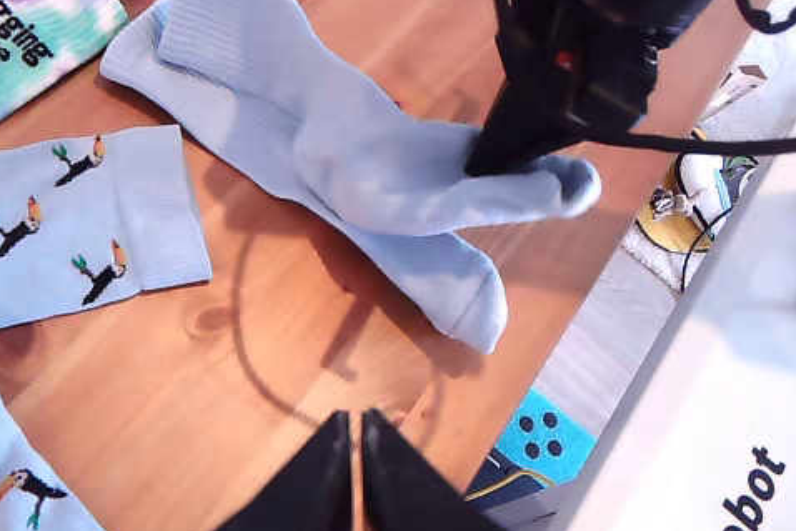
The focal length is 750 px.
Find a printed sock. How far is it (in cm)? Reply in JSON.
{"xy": [62, 227], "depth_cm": 33.0}
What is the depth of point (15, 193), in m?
0.33
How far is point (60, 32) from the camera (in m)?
0.36
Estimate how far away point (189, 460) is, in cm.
31.8
